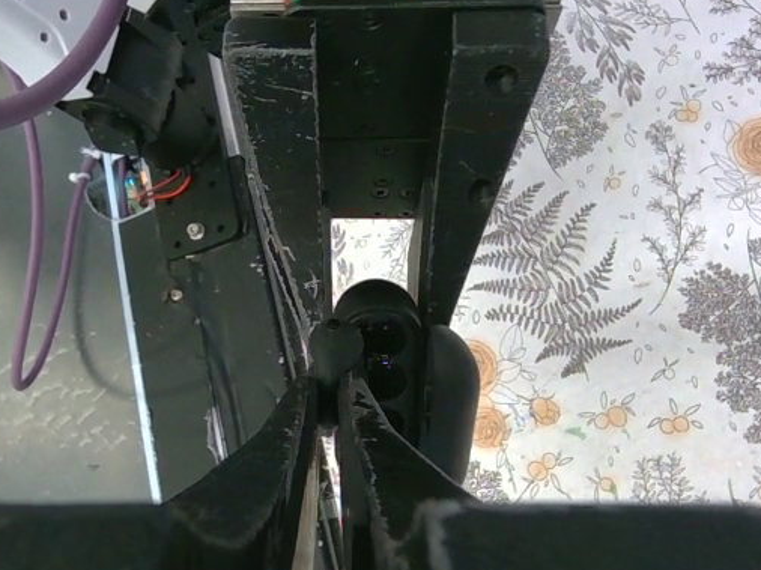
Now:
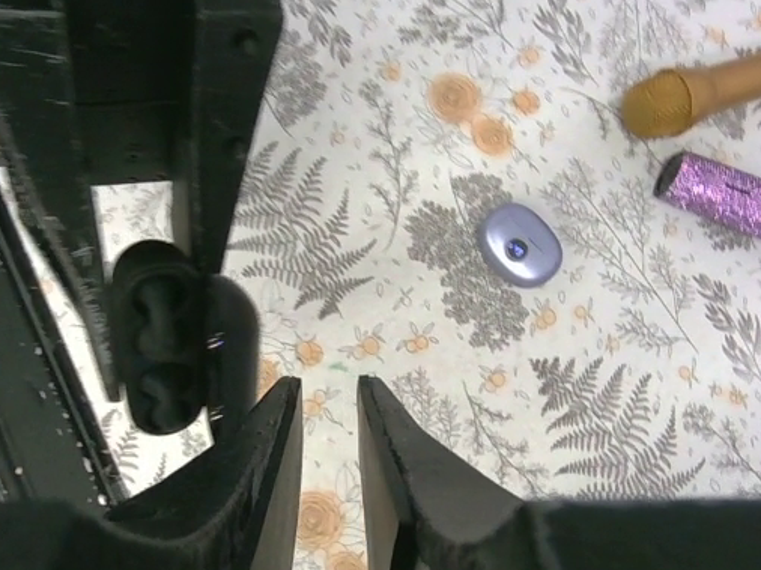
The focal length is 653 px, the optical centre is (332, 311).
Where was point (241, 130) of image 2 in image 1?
[487, 172]
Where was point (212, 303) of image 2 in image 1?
[431, 352]
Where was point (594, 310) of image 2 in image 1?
out of view
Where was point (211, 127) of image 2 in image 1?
[449, 172]
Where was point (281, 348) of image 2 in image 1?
[515, 400]
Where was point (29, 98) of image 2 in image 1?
[274, 135]
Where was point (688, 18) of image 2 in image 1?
out of view
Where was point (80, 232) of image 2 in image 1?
[310, 265]
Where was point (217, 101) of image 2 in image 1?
[458, 146]
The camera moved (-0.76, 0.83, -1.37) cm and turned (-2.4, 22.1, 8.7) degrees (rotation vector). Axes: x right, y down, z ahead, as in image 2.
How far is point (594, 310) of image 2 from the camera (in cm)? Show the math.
In image 1: out of view, so can't triangulate
Estimated depth ≈ 47.7 cm
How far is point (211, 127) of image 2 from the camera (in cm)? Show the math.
In image 1: (449, 172)
Lens distortion: small
Without the rotation = (449, 172) rotated by (2.4, -22.1, -8.7) degrees = (169, 144)
Parallax in x = 169 - 211 = -42 px
Pixels from centre = 169 - 332 = -163 px
Depth = (focal length * move right - pixels from centre * move ahead) / parallax = (653 * (-0.76) - (-163) * (-1.37)) / (-42) = (-496.28 - 223.31) / (-42) = -719.59 / (-42) = 17.1 cm
